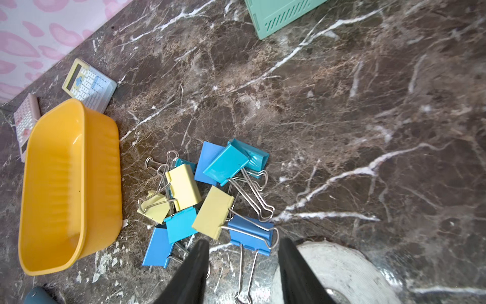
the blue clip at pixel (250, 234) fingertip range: 100 mm
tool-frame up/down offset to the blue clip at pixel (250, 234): 72 mm down
